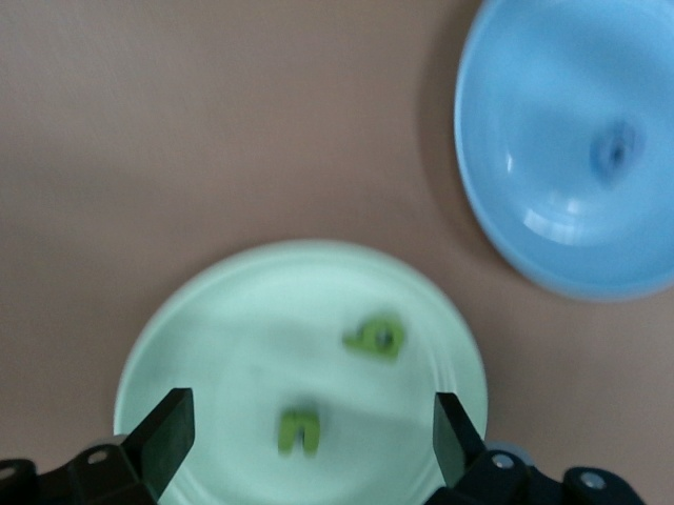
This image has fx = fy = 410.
TCP line-up move for the pale green plate near (190, 326) (centimetres): left by 7 and up by 2
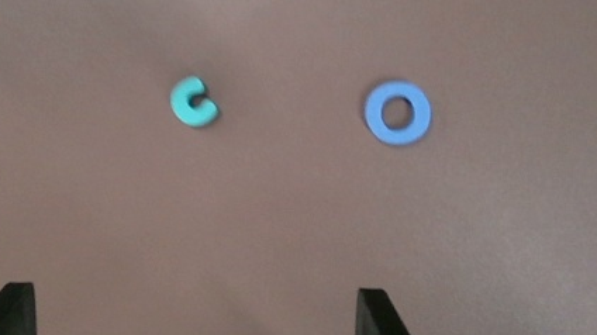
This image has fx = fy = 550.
TCP line-up move for the small teal letter (centimetres): left by 1 and up by 5
